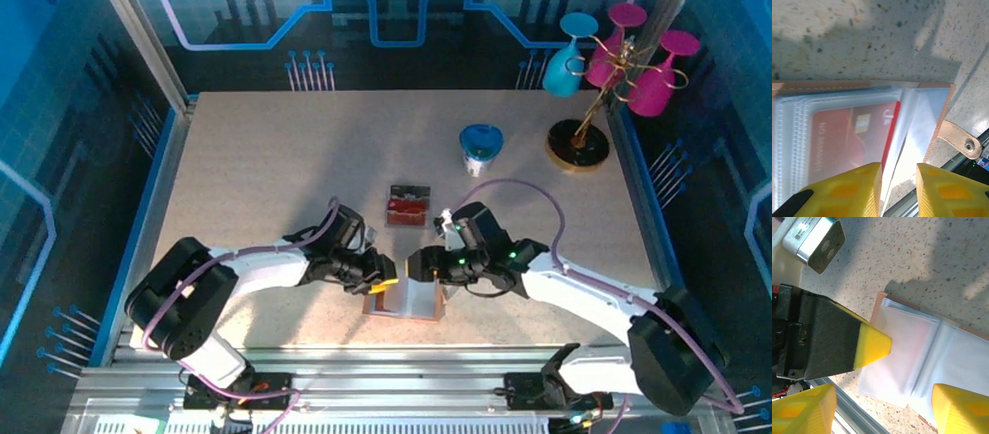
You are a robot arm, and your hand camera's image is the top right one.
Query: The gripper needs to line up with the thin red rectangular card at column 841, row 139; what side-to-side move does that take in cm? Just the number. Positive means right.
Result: -2.9
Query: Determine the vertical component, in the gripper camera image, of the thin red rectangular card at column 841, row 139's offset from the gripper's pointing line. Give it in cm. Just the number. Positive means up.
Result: +1.7
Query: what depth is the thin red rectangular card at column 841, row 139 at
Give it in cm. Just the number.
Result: 9.0
